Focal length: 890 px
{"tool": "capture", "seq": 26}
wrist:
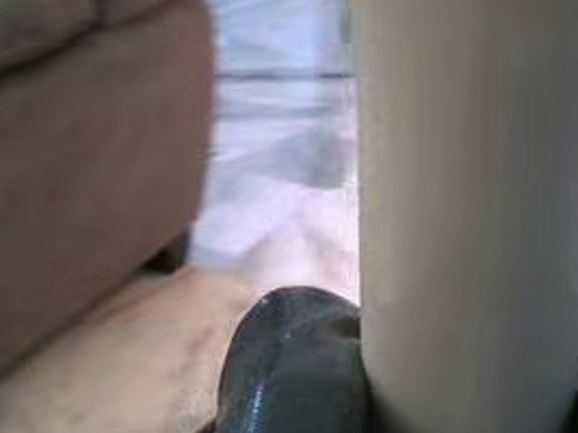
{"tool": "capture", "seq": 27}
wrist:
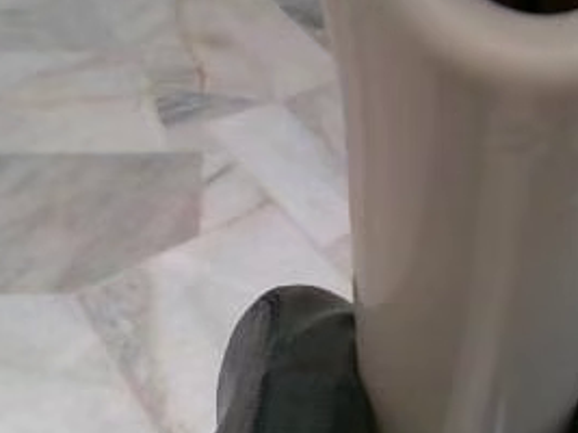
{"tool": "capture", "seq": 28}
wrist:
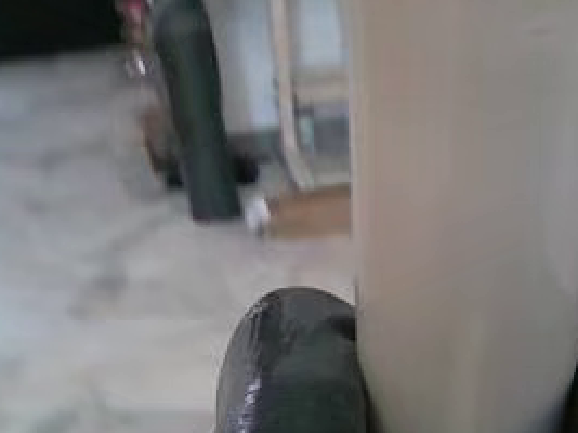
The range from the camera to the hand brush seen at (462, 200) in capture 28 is 65mm.
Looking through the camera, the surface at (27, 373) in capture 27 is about 1069mm away.
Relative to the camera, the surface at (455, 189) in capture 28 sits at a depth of 65mm.
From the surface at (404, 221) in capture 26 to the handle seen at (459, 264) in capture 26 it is 5mm.
